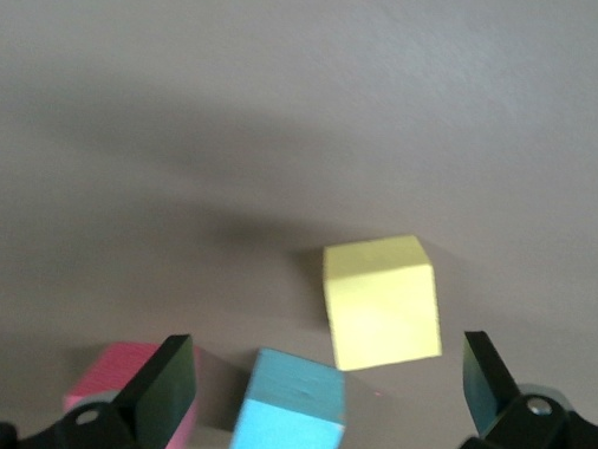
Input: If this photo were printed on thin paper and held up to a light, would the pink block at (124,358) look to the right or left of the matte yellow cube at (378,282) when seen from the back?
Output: Right.
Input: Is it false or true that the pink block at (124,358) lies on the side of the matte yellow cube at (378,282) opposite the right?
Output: True.
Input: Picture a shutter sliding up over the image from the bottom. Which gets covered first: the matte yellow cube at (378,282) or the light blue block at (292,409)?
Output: The light blue block.
